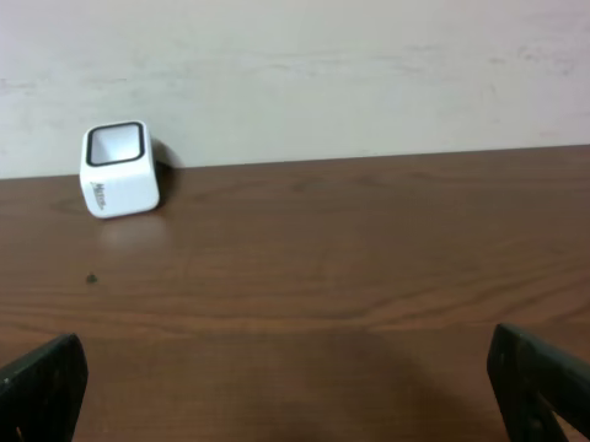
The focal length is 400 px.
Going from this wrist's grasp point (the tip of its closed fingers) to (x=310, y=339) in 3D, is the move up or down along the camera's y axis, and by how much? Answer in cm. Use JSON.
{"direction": "down", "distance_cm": 5.6}

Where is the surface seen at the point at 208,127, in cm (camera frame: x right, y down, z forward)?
(-12.5, -13.5, 56.7)

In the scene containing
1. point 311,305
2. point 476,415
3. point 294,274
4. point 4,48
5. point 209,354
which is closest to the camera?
point 476,415

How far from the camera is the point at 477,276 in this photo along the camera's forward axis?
14.05 inches

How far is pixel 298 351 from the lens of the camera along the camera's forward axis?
0.976 feet

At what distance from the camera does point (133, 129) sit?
51.2 cm

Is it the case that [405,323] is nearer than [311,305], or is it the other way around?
[405,323]

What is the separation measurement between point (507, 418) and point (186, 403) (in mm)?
225

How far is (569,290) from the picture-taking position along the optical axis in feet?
1.103

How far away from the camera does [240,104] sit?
0.550 metres

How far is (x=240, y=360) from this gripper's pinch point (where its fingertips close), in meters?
0.213

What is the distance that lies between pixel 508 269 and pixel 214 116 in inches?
16.13

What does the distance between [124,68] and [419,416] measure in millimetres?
525

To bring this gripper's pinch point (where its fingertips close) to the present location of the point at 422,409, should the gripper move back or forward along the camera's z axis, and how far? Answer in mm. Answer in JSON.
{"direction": "forward", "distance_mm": 158}

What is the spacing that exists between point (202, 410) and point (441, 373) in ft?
0.534

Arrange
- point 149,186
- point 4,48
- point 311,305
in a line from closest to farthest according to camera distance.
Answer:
1. point 311,305
2. point 149,186
3. point 4,48

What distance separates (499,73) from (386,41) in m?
0.157

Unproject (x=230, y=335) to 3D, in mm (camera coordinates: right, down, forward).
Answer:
(-51, 91, 314)

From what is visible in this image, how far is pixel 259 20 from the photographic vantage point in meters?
0.493

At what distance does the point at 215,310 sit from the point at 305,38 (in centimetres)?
35.9

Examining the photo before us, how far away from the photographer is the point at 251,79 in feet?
1.744

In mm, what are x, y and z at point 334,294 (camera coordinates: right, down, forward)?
(34, 63, 348)

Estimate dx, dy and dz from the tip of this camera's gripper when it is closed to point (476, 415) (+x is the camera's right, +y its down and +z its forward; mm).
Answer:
(115, 85, 153)

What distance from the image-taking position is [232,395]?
0.268 m

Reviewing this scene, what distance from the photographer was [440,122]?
0.564 metres

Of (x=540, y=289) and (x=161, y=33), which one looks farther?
(x=161, y=33)

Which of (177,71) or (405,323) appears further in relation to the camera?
(177,71)
